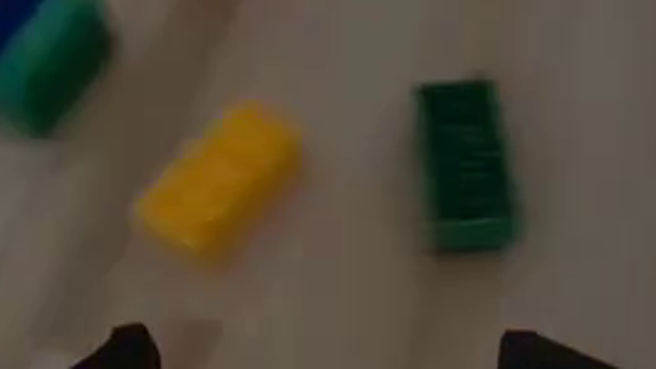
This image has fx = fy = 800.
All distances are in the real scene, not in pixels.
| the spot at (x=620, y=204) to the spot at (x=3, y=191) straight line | 0.251 metres |
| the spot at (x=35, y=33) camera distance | 0.339 metres |
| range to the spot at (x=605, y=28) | 0.361 metres |
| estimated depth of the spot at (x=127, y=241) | 0.318 metres |
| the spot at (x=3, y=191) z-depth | 0.334 metres |
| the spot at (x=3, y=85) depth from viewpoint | 0.325 metres |
